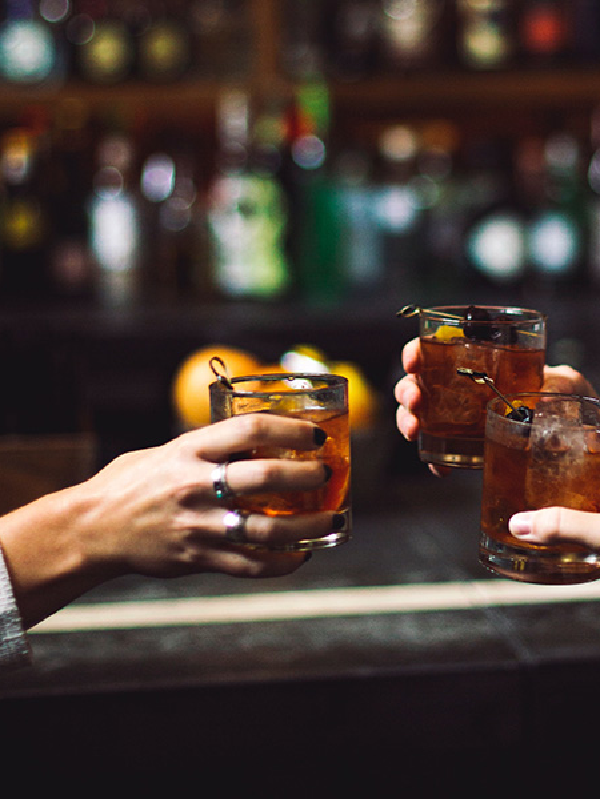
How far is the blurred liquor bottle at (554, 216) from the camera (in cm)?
281.1
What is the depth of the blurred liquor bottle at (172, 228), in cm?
281.6
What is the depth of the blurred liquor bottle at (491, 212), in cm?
279.7
